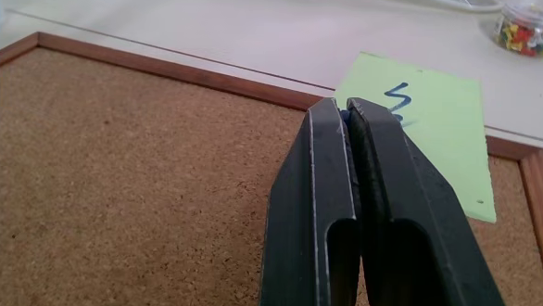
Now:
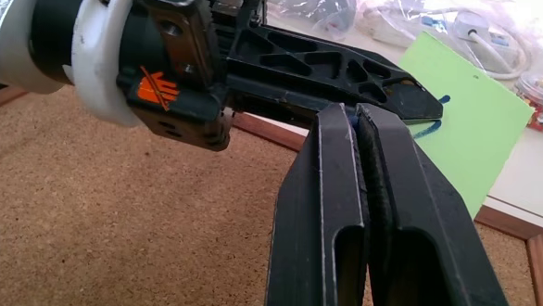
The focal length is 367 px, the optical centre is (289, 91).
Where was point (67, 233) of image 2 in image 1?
[18, 208]
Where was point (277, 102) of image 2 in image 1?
moved
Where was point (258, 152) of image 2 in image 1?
[227, 107]
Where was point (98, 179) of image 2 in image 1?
[53, 152]
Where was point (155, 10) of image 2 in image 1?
moved
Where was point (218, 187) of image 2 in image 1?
[183, 146]
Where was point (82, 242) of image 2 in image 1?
[35, 215]
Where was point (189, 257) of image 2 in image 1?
[151, 217]
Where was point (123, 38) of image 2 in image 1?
moved
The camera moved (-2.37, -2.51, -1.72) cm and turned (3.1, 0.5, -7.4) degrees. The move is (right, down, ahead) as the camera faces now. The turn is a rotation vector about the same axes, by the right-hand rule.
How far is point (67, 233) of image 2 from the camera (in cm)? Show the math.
Match in image 1: (18, 208)
Lens distortion: small
With the camera's turn undone = (18, 208) rotated by (-3.1, -0.5, 7.4) degrees = (-6, 194)
Parallax in x = -6 - 67 = -73 px
Pixels from centre = -6 - 289 = -295 px
Depth = (focal length * move right - pixels from centre * move ahead) / parallax = (367 * (-2.37) - (-295) * (-1.72)) / (-73) = (-869.79 - 507.4) / (-73) = -1377.19 / (-73) = 18.9 cm
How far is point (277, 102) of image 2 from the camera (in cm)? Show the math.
Match in image 1: it moved, so can't triangulate
Estimated depth ≈ 12.3 cm
